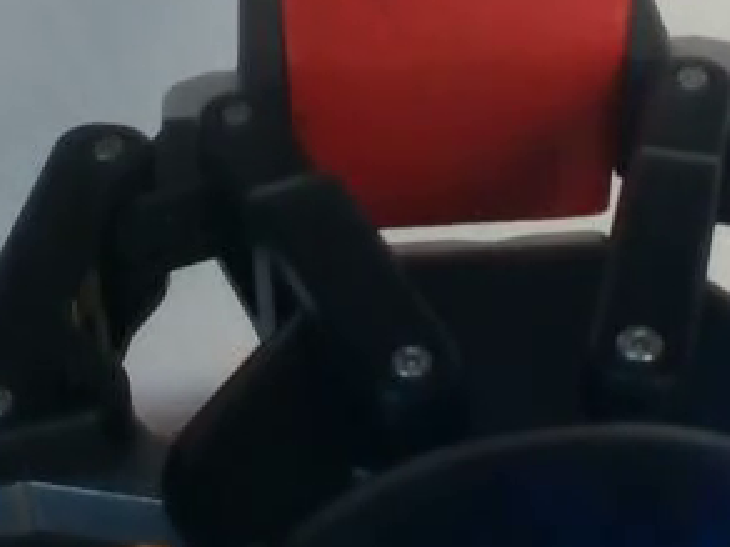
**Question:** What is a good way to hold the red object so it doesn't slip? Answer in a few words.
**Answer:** Grip its opposite sides firmly

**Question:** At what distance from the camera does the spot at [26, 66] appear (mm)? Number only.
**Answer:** 420

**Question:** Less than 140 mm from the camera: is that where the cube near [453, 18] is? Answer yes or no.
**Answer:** no

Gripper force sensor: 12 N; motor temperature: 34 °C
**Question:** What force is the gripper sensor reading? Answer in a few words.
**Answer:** 12 N

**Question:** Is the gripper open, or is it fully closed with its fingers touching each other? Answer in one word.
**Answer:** Open

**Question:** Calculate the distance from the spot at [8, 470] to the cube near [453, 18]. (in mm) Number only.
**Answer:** 76

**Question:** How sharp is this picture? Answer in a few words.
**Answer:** Soft and slightly blurry

